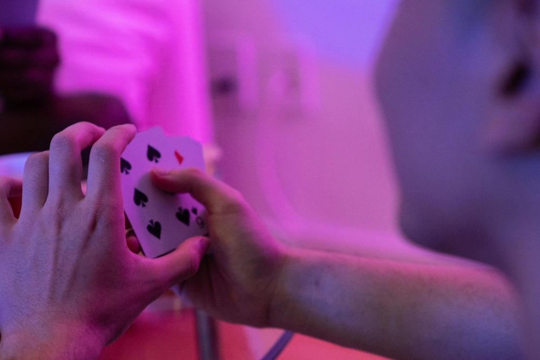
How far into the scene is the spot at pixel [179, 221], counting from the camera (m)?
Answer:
It's roughly 0.483 m from the lens.
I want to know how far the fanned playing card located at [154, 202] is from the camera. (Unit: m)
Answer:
I'd estimate 0.471 m.
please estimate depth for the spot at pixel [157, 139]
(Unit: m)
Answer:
About 0.483 m.
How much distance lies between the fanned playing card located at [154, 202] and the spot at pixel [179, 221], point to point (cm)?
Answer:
approx 2.5 cm
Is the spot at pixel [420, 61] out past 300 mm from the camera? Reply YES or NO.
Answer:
YES
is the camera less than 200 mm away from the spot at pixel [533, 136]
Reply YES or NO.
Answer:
NO
